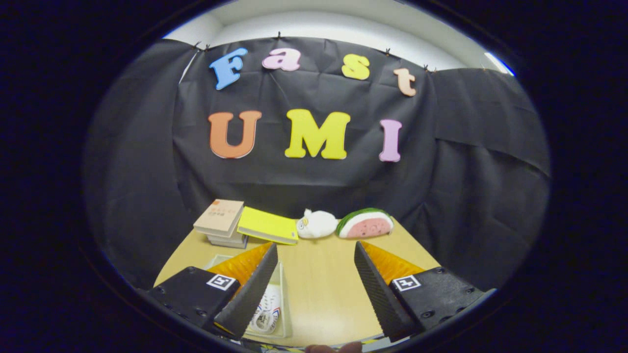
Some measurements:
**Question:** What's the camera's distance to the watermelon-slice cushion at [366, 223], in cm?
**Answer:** 66.7cm or so.

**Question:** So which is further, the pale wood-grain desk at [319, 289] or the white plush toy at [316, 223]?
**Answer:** Farther: the white plush toy

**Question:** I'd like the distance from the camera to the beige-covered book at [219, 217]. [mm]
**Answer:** 535mm or so.

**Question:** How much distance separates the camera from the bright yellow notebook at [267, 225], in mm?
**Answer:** Estimated at 609mm.

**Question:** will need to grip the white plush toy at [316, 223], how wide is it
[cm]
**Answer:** About 18.7cm, judging by the image.

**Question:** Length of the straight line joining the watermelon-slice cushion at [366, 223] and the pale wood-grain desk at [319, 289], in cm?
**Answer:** Straight line: 39.3cm.

